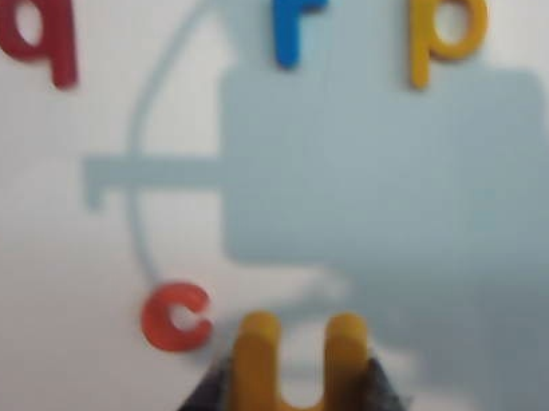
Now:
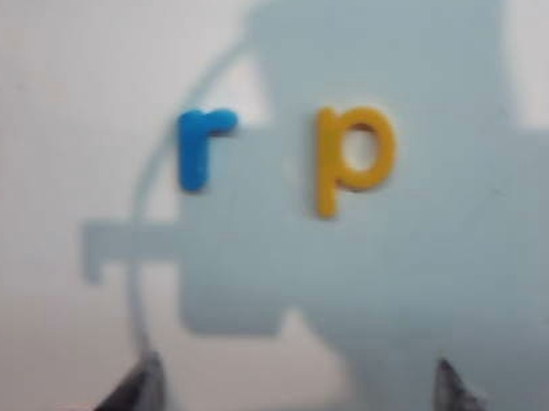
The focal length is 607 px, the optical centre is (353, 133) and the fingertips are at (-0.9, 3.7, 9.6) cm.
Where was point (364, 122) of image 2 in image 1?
out of view
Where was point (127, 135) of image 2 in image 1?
[222, 17]
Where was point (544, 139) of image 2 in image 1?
out of view
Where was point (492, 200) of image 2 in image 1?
out of view
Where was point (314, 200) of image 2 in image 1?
[406, 72]
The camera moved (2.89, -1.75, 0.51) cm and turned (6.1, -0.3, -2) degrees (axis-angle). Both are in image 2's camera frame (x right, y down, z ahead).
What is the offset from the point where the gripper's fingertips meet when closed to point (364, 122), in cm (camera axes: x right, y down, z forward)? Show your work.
Match in image 1: out of view, so can't triangulate
Estimated depth ≈ 17.5 cm
Right of the camera = (x - centre x) × depth / focal length = (364 - 353) × 17.5 / 607 = 0.3 cm
Down from the camera = (y - centre y) × depth / focal length = (122 - 133) × 17.5 / 607 = -0.3 cm
Offset = (right, down, depth) - fingertips = (0.3, -0.3, 17.5) - (-0.9, 3.7, 9.6) = (1.2, -4.0, 7.9) cm
Between the fingers? no
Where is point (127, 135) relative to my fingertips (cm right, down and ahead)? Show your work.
Match in image 1: (222, 17)
Lens distortion: small
Corrected for the turn = (222, 17) rotated by (-6.1, 0.3, 2) degrees = (230, 79)
Disparity in x = 230 - 127 = 103 px
Pixels from centre = 230 - 353 = -123 px
Depth = (focal length × move right - pixels from centre × move ahead) / disparity = (607 × 2.89 - (-123) × 0.51) / 103 = (1754.23 - (-62.73)) / 103 = 1816.96 / 103 = 17.6 cm
Right of the camera = (x - centre x) × depth / focal length = (127 - 353) × 17.6 / 607 = -6.6 cm
Down from the camera = (y - centre y) × depth / focal length = (135 - 133) × 17.6 / 607 = 0.1 cm
Offset = (right, down, depth) - fingertips = (-6.6, 0.1, 17.6) - (-0.9, 3.7, 9.6) = (-5.7, -3.6, 8.0) cm
Between the fingers? no
